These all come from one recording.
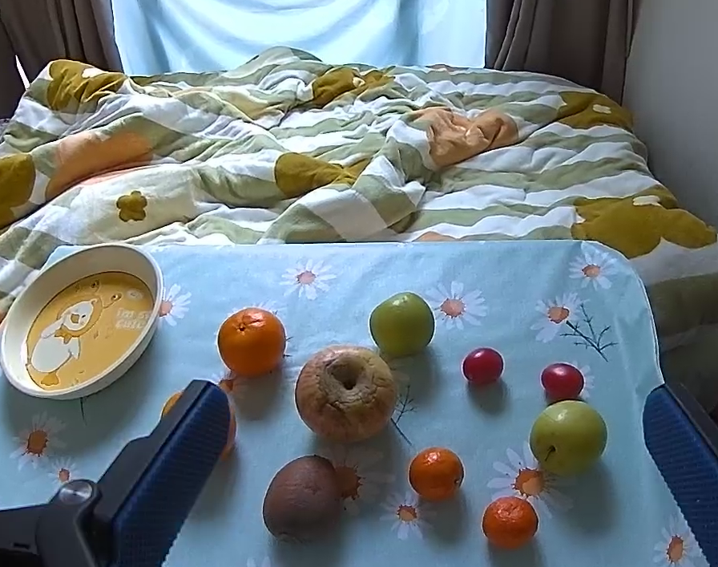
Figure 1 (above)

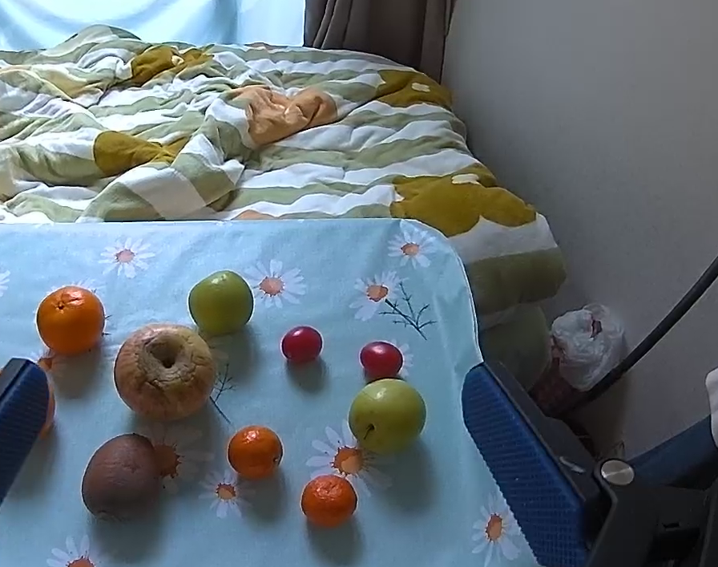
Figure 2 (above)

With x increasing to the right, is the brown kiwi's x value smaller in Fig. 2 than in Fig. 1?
Yes.
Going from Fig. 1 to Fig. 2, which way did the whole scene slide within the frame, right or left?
Left.
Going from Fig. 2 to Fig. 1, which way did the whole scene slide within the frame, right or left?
Right.
